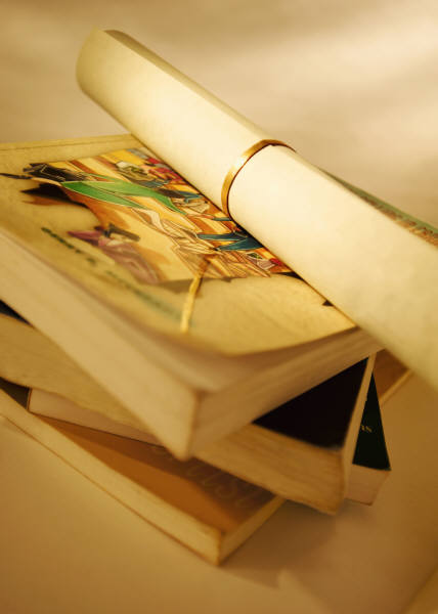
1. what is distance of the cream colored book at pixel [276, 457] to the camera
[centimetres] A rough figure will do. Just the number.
44
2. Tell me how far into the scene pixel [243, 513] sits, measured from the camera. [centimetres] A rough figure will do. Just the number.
45
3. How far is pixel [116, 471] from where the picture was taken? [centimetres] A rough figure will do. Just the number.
46
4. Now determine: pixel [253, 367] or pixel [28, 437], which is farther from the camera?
pixel [28, 437]
